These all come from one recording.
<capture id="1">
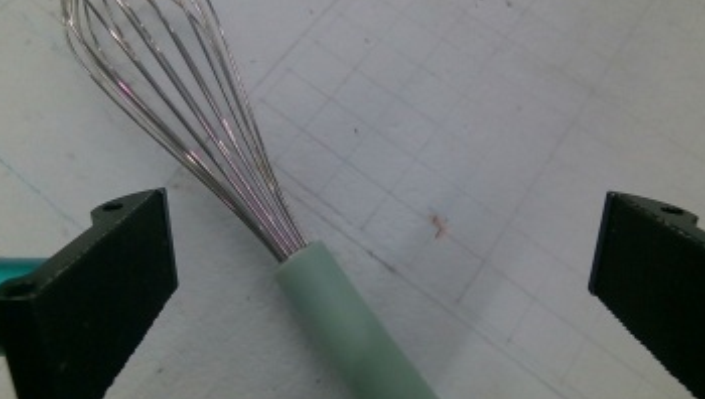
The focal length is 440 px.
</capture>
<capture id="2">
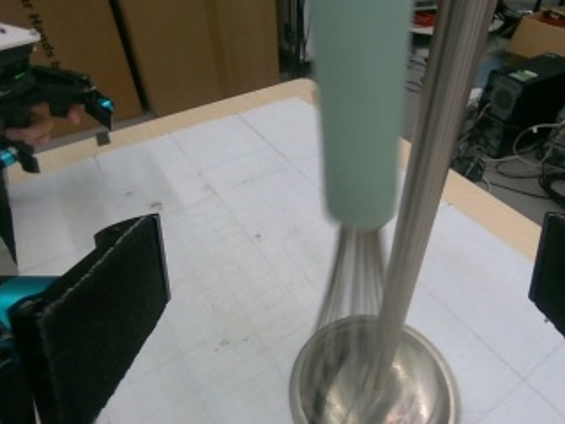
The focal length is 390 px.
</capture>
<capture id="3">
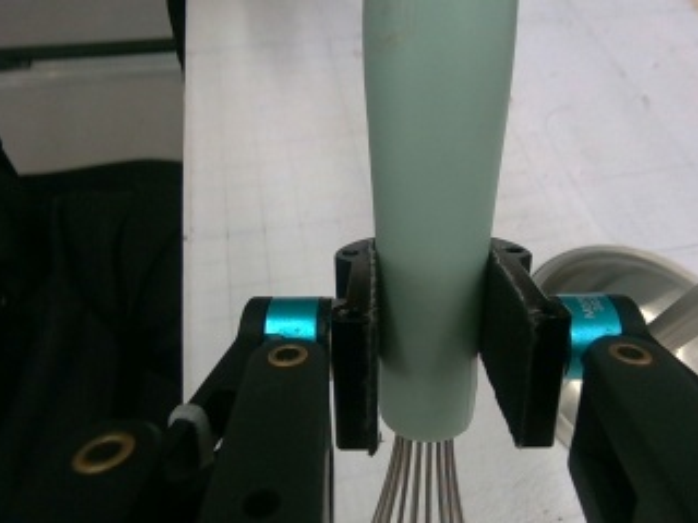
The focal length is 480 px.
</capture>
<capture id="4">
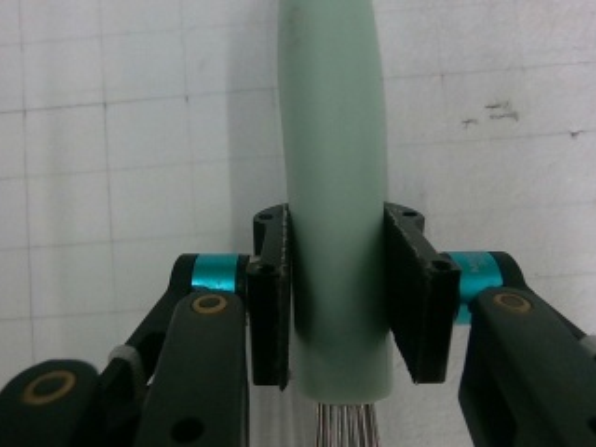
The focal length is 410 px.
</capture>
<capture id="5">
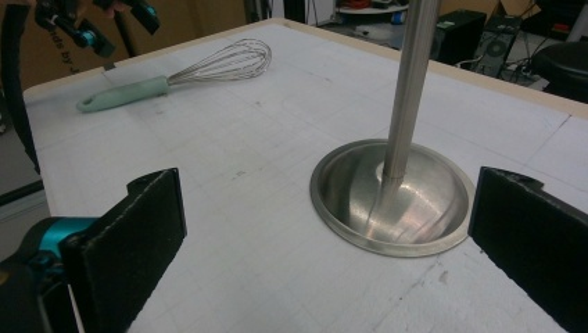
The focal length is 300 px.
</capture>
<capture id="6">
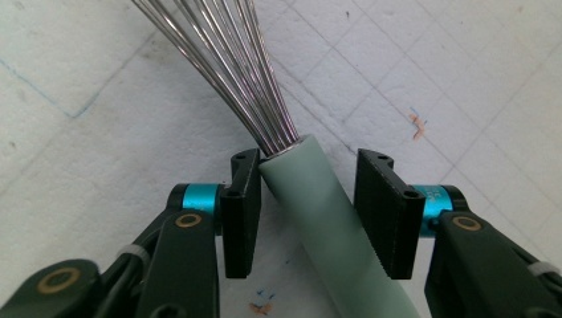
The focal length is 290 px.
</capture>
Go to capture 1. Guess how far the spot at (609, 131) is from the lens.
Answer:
0.20m.
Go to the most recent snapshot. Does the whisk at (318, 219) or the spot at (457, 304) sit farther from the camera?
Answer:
The whisk at (318, 219).
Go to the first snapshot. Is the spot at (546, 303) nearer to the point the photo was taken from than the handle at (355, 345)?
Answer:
No.
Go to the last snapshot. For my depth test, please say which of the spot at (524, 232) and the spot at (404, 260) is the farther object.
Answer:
The spot at (524, 232).
